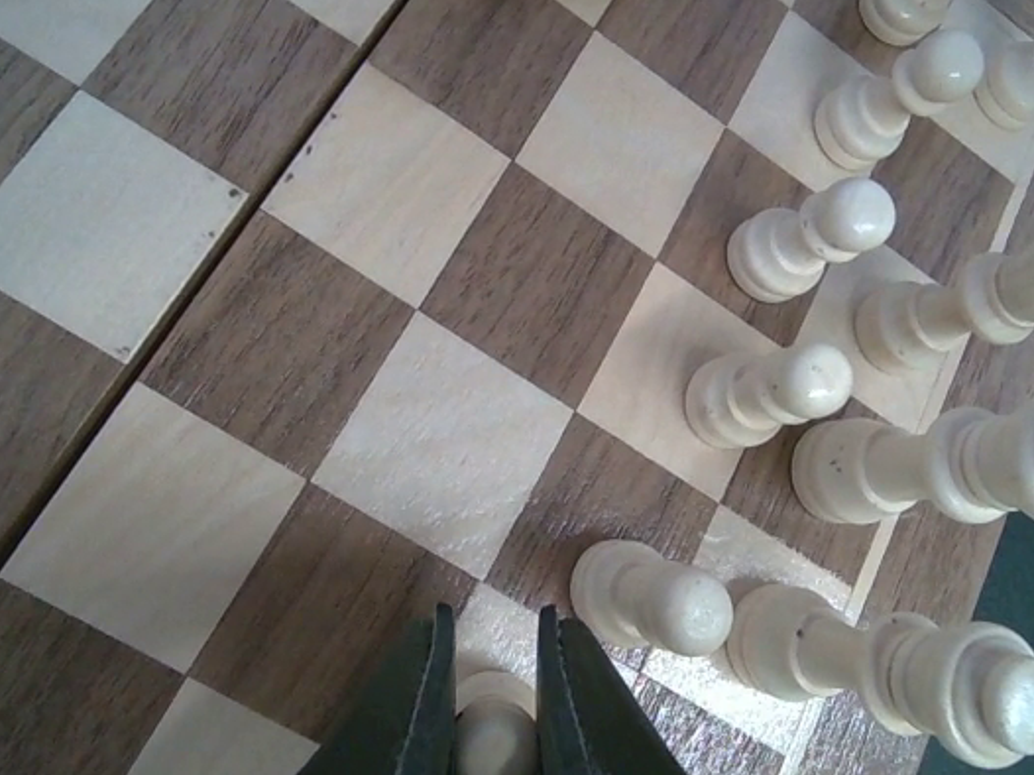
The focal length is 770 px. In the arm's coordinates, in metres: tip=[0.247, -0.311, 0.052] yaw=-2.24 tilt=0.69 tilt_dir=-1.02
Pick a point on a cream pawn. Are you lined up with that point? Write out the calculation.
Cream pawn: pixel (498, 754)
Where the gripper would land, going straight down: (464, 642)
Gap right in the picture ≈ -0.002 m
Gap up in the picture ≈ -0.008 m
Picture right, in the arm's axes = (cos(yaw), sin(yaw)) = (cos(-2.24), sin(-2.24)) = (-0.620, -0.784)
Picture up, in the arm's axes = (-sin(yaw), cos(yaw)) = (0.784, -0.620)
Move = gap right × picture right + gap up × picture up = -0.002 × (-0.620, -0.784) + (-0.008) × (0.784, -0.620) = (-0.005, 0.007) m
New position = tip + move = (0.247, -0.311) + (-0.005, 0.007) = (0.242, -0.304) m
Length of the move = √((-0.005)² + 0.007²) = 0.009 m
Lined up (within 0.02 m)? 0.009 < 0.02, so yes
